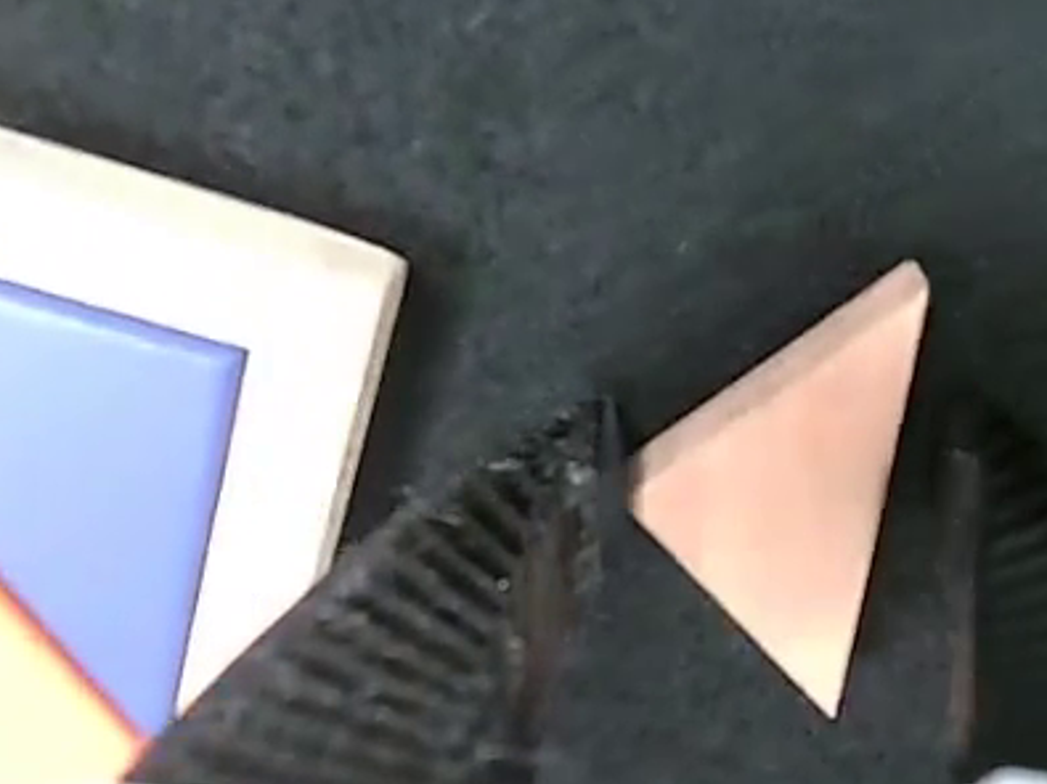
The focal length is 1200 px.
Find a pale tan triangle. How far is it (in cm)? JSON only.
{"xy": [785, 507], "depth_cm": 12.1}
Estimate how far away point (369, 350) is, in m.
0.112
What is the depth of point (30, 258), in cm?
10.9
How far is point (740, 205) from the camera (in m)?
0.110
